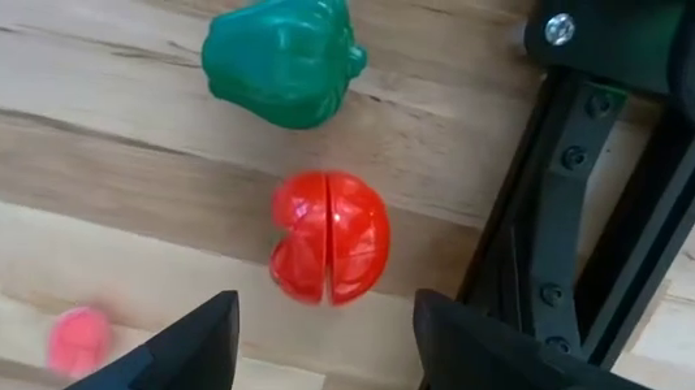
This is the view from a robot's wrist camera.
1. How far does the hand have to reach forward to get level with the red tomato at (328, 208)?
Approximately 5.0 cm.
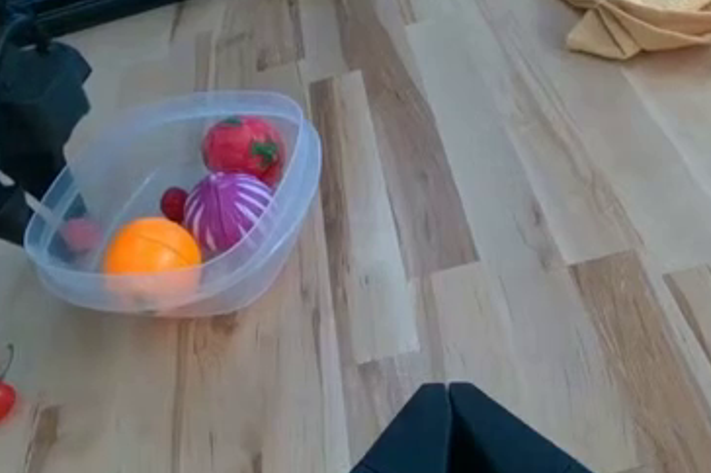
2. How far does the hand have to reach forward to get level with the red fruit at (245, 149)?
Approximately 30.9 cm.
